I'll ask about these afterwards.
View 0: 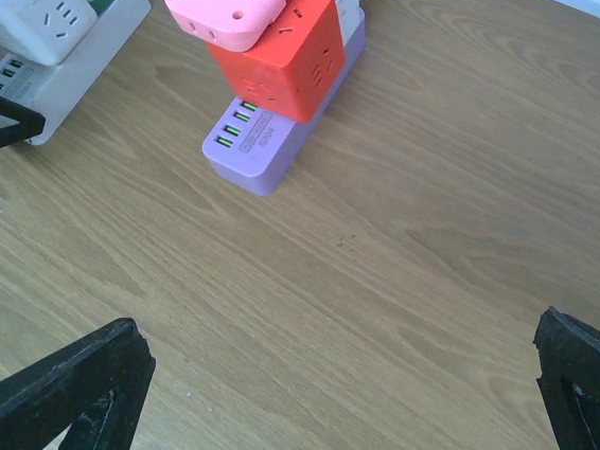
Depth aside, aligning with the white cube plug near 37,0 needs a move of 19.6 centimeters left and 6.9 centimeters up.
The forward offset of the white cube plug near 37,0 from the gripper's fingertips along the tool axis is 22.3 centimeters.
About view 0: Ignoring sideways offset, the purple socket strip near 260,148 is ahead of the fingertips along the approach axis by 18.5 centimeters.
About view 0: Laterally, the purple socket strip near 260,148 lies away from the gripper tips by 5.3 centimeters left.
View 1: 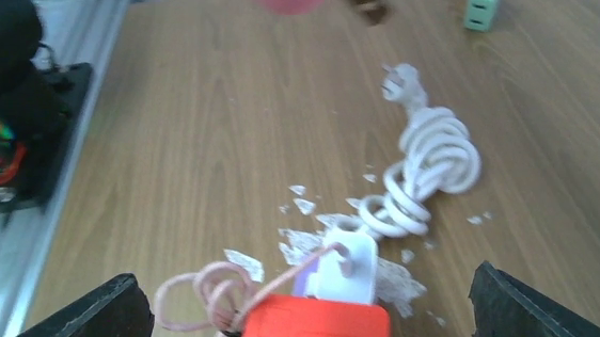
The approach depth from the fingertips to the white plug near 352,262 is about 9.0 centimeters.
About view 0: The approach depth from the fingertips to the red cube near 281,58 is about 15.9 centimeters.
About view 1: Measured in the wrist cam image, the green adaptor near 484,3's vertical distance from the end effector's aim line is 2.1 centimeters up.
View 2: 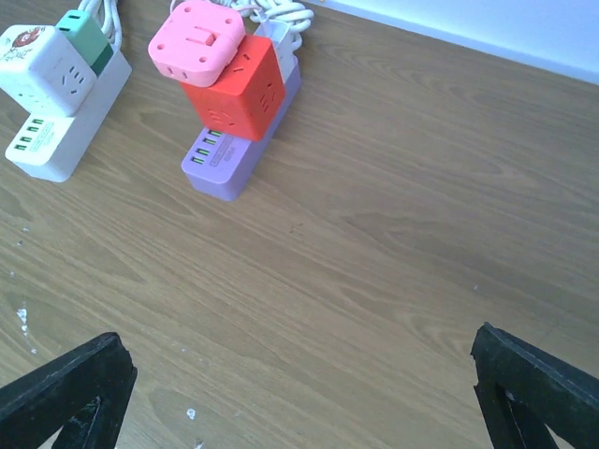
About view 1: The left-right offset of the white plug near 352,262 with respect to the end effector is 2.1 centimeters right.
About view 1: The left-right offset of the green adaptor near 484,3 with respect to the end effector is 18.1 centimeters right.
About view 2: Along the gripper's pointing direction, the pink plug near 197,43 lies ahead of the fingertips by 22.4 centimeters.
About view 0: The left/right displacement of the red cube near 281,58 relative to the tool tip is 3.2 centimeters left.
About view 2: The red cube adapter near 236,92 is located 21.9 centimeters from the end effector's fingertips.
